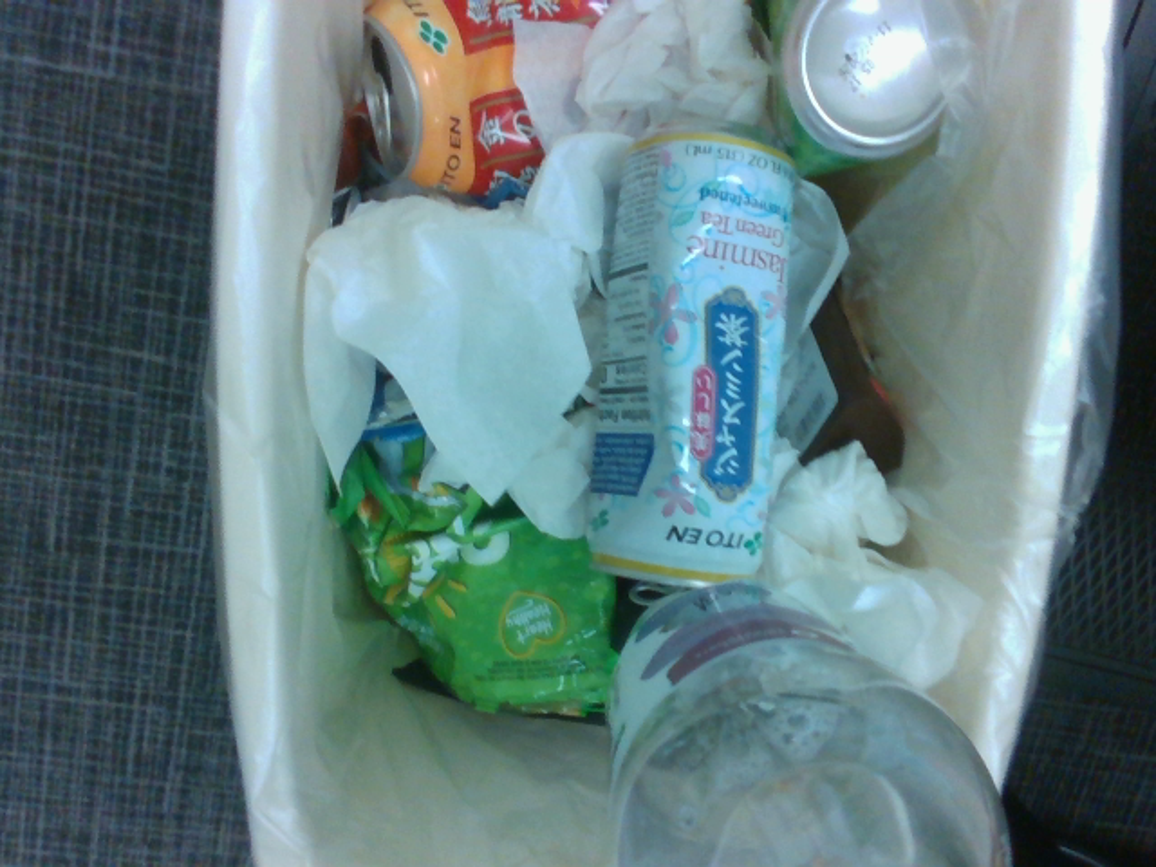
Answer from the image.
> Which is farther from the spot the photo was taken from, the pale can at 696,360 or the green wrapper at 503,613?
The green wrapper.
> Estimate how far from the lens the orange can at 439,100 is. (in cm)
34.6 centimeters.
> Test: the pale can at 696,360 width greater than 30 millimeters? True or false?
True.
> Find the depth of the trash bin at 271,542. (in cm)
27.3 centimeters.
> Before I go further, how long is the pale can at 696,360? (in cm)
13.6 centimeters.
